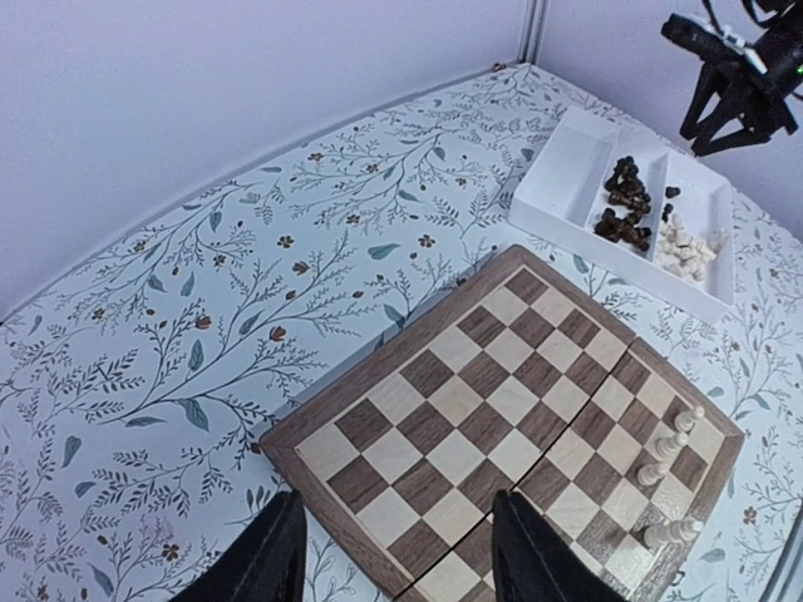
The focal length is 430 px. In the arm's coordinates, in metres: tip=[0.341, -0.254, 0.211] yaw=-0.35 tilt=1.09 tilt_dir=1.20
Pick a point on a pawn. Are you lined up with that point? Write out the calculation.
Pawn: pixel (686, 419)
Spot straight below the gripper: (389, 548)
Offset right in the picture ~ 0.231 m
Offset up in the picture ~ 0.072 m
Picture right, in the arm's axes = (cos(yaw), sin(yaw)) = (cos(-0.35), sin(-0.35)) = (0.939, -0.343)
Picture up, in the arm's axes = (-sin(yaw), cos(yaw)) = (0.343, 0.939)
Move = offset right * picture right + offset up * picture up = 0.231 * (0.939, -0.343) + 0.072 * (0.343, 0.939) = (0.242, -0.012) m
Goal = tip + move = (0.341, -0.254) + (0.242, -0.012) = (0.583, -0.266) m
Distance to move = sqrt(0.242**2 + (-0.012)**2) = 0.242 m
Lined up (within 0.02 m)? 0.242 >= 0.02, so no
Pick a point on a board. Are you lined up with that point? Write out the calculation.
Board: pixel (517, 388)
Spot straight below the gripper: (389, 548)
Offset right in the picture ~ 0.094 m
Offset up in the picture ~ 0.113 m
Picture right, in the arm's axes = (cos(yaw), sin(yaw)) = (cos(-0.35), sin(-0.35)) = (0.939, -0.343)
Picture up, in the arm's axes = (-sin(yaw), cos(yaw)) = (0.343, 0.939)
Move = offset right * picture right + offset up * picture up = 0.094 * (0.939, -0.343) + 0.113 * (0.343, 0.939) = (0.127, 0.074) m
Goal = tip + move = (0.341, -0.254) + (0.127, 0.074) = (0.468, -0.180) m
Distance to move = sqrt(0.127**2 + 0.074**2) = 0.147 m
Lined up (within 0.02 m)? 0.147 >= 0.02, so no
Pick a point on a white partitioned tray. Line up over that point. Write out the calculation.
White partitioned tray: pixel (561, 203)
Spot straight below the gripper: (389, 548)
Offset right in the picture ~ 0.193 m
Offset up in the picture ~ 0.348 m
Picture right, in the arm's axes = (cos(yaw), sin(yaw)) = (cos(-0.35), sin(-0.35)) = (0.939, -0.343)
Picture up, in the arm's axes = (-sin(yaw), cos(yaw)) = (0.343, 0.939)
Move = offset right * picture right + offset up * picture up = 0.193 * (0.939, -0.343) + 0.348 * (0.343, 0.939) = (0.301, 0.261) m
Goal = tip + move = (0.341, -0.254) + (0.301, 0.261) = (0.642, 0.007) m
Distance to move = sqrt(0.301**2 + 0.261**2) = 0.398 m
Lined up before moving (within 0.02 m)? 0.398 >= 0.02, so no
